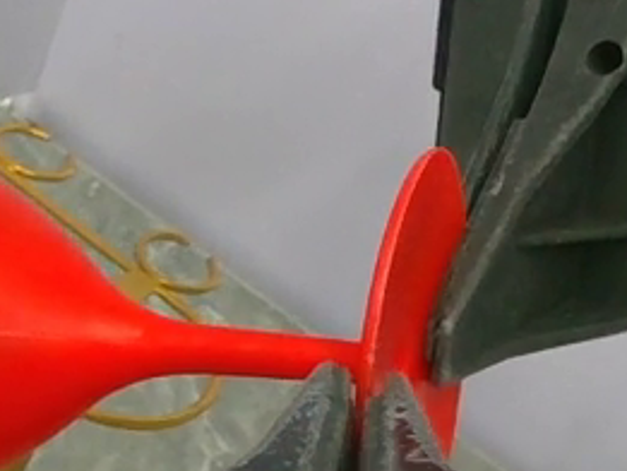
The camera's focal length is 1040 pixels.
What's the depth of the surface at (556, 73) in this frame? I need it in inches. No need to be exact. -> Maybe 9 in.
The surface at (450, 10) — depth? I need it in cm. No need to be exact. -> It's roughly 26 cm from the lens.
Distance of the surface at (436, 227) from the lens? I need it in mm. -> It's about 183 mm away.
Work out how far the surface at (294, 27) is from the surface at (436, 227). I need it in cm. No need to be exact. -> Best guess: 75 cm.
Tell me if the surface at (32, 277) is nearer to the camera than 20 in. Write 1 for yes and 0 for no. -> 1
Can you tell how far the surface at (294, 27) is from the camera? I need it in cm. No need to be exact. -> I'd estimate 91 cm.
